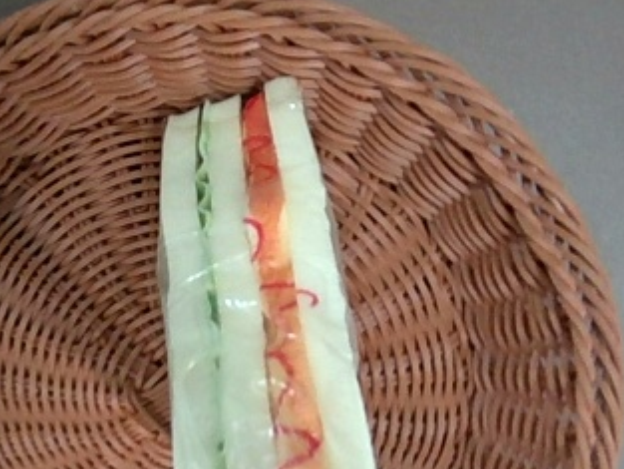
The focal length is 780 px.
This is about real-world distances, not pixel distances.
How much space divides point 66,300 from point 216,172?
88mm

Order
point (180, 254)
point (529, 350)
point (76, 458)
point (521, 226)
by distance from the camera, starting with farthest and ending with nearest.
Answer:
point (76, 458)
point (529, 350)
point (521, 226)
point (180, 254)

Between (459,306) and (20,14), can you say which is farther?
(459,306)

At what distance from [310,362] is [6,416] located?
157 mm

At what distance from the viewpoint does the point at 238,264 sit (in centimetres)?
22.2

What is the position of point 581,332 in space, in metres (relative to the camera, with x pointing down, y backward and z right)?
(0.031, -0.254, 0.083)

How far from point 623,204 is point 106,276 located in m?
0.197

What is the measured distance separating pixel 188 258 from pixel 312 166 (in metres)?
0.048

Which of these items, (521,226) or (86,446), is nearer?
(521,226)

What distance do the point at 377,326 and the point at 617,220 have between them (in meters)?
0.100

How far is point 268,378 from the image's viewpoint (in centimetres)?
19.8

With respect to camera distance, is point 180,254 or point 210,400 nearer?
point 210,400

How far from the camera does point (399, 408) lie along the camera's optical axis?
0.296 m

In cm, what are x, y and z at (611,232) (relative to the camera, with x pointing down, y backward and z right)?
(0.1, -31.3, 11.2)

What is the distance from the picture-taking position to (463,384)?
1.002 feet

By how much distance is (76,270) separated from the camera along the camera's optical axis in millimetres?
288

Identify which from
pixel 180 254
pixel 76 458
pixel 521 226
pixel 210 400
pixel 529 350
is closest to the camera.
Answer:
pixel 210 400

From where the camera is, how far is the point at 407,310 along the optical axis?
29.4 cm

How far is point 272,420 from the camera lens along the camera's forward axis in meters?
0.191

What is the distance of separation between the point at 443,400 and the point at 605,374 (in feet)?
0.204

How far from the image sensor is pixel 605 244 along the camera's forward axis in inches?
12.35

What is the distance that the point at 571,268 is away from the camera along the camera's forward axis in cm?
25.8

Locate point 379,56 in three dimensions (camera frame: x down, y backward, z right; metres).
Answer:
(-0.053, -0.249, 0.020)
